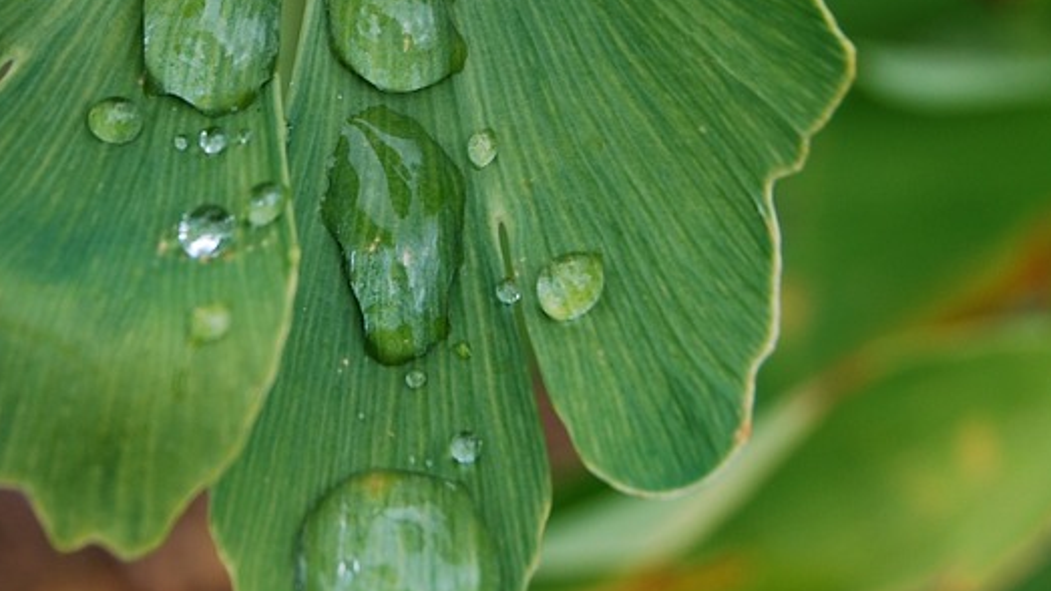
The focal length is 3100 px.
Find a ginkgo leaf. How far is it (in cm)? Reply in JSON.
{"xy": [290, 109], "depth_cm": 17.2}
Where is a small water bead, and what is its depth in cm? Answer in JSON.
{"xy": [394, 569], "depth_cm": 16.8}
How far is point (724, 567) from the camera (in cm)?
24.7
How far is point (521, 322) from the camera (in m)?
0.17
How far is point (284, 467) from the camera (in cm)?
17.3
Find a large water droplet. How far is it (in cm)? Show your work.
Pixel: (396, 232)
Edges: (382, 107), (410, 360)
Apparent span = sqrt((410 - 382)**2 + (360 - 107)**2) = 255 px
Real span ~ 1.4 cm
Distance = focal length * real span / apparent span = 3100 * 1.4 / 255 = 17.0 cm
